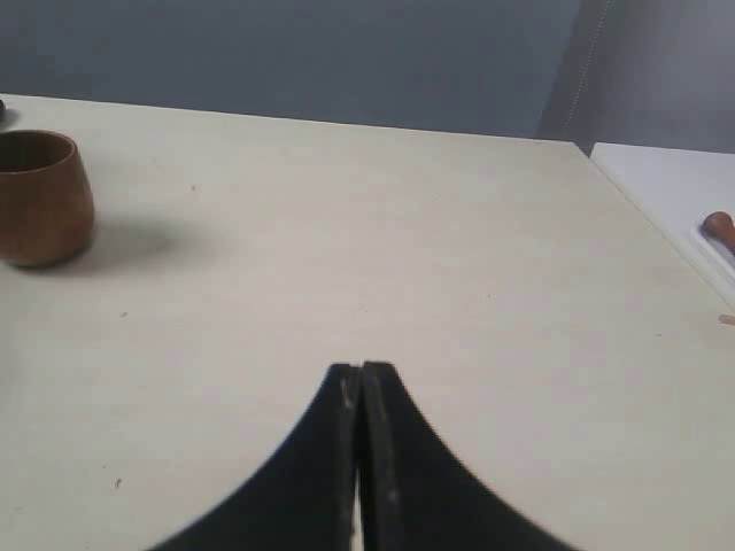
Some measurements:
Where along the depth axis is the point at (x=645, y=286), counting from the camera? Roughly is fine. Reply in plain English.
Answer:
About 18 in from the camera.
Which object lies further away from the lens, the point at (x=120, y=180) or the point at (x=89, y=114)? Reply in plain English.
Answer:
I think the point at (x=89, y=114).
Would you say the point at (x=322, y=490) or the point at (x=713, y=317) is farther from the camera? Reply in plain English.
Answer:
The point at (x=713, y=317) is further away.
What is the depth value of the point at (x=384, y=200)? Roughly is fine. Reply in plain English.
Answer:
Somewhere near 21 in.
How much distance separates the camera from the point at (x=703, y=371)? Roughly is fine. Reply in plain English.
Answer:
It's roughly 15 in from the lens.
